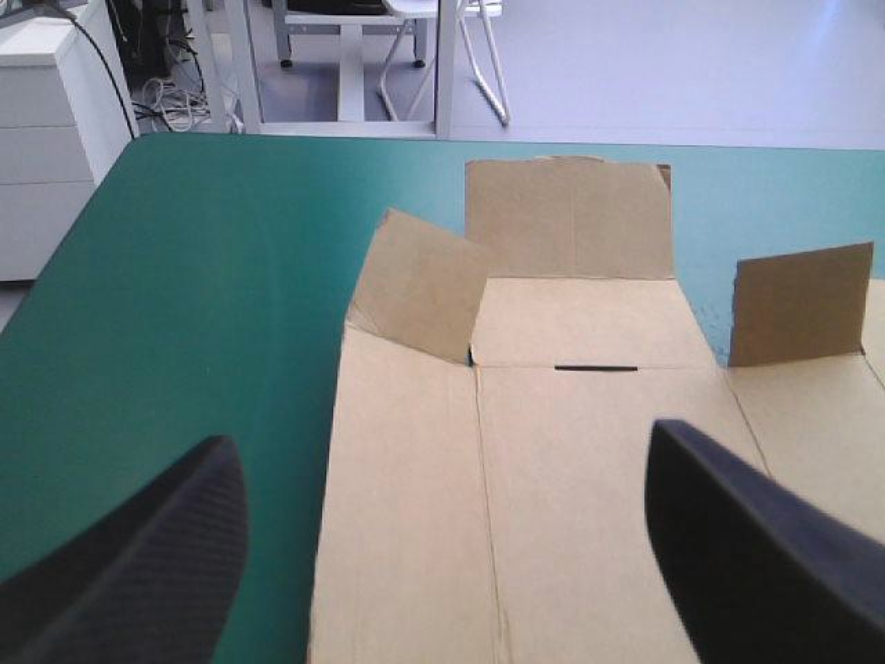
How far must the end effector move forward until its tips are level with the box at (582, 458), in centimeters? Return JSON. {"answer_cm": 27.4}
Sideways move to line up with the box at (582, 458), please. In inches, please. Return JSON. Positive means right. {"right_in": 3.7}
